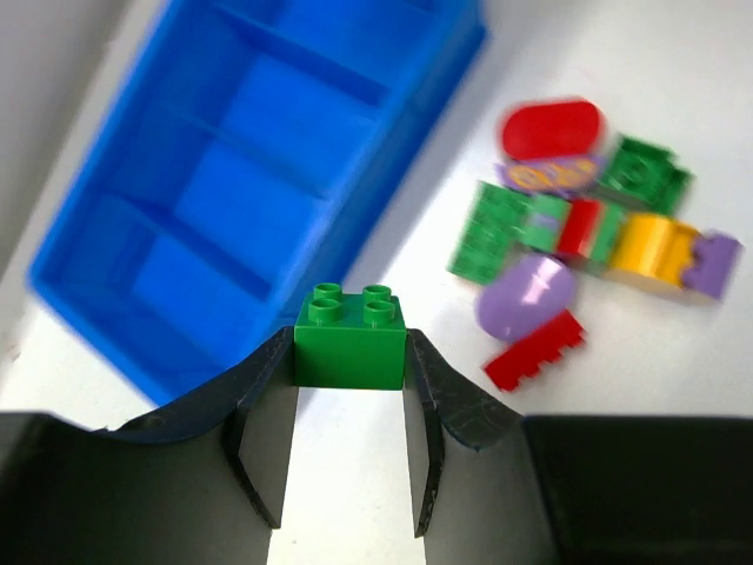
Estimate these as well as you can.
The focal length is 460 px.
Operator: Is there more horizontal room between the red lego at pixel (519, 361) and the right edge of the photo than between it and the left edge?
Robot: no
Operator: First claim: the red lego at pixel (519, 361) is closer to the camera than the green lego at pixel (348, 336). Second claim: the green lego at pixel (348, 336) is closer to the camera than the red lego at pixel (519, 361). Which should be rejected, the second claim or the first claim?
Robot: the first claim
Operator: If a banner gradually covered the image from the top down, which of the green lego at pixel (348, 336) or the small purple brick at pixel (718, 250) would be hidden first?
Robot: the small purple brick
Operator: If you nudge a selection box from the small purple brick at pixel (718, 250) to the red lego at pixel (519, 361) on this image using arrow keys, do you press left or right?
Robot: left
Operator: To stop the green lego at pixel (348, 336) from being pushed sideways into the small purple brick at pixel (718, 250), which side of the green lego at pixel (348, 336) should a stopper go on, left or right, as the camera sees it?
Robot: right
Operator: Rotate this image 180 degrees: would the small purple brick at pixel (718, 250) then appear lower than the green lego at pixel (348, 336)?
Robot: yes
